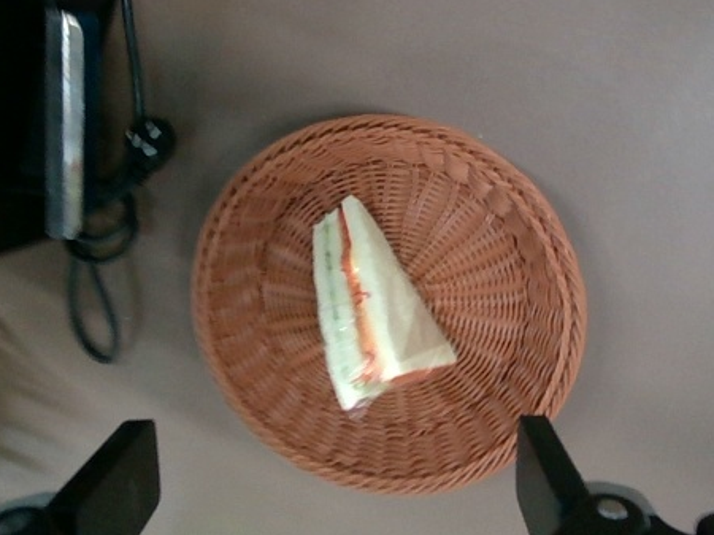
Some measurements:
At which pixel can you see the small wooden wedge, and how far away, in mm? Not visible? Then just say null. null
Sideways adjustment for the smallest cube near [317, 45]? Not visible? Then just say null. null
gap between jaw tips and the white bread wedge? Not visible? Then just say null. The separation between the fingertips and the white bread wedge measures 246 mm.
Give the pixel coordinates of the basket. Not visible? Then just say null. [524, 230]
